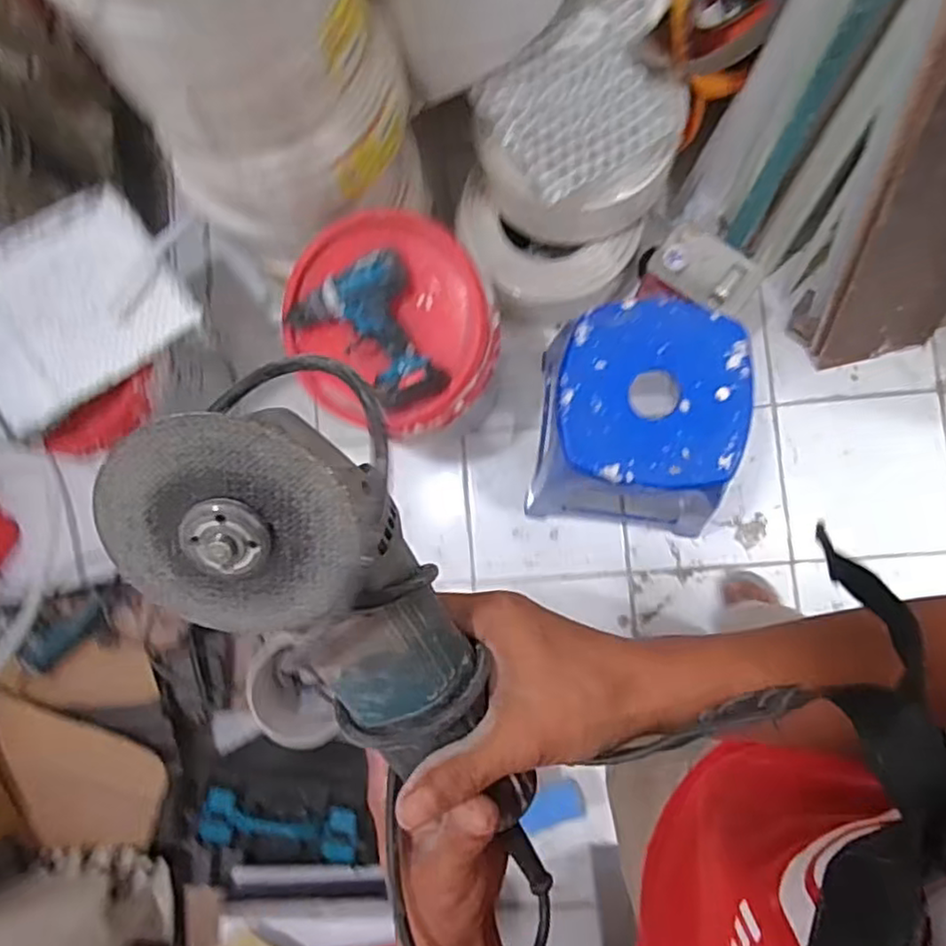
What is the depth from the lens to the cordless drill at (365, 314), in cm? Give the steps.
Opposite edges: (331, 275), (410, 407)
Actual span across the view ≈ 21.7 cm
Span in pixels = √((410 - 331)² + (407 - 275)²) = 154 px
Focal length ≈ 680 px
Distance = focal length · actual span / span in pixels = 680 · 21.7 / 154 = 95.8 cm
